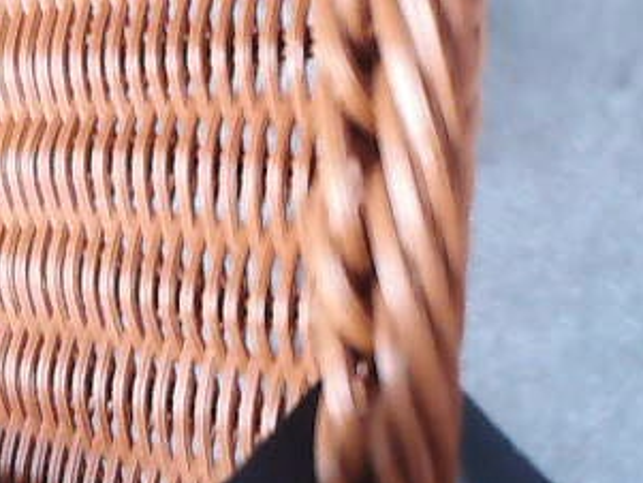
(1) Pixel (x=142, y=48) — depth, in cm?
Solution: approximately 19.6 centimetres
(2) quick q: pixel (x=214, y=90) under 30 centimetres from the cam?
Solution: yes
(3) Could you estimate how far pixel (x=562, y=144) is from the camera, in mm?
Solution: approximately 302 millimetres
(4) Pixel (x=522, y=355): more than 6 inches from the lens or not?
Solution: yes
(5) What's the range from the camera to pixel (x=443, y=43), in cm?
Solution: approximately 8.7 centimetres
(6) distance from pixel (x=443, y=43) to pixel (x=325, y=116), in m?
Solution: approximately 0.014 metres
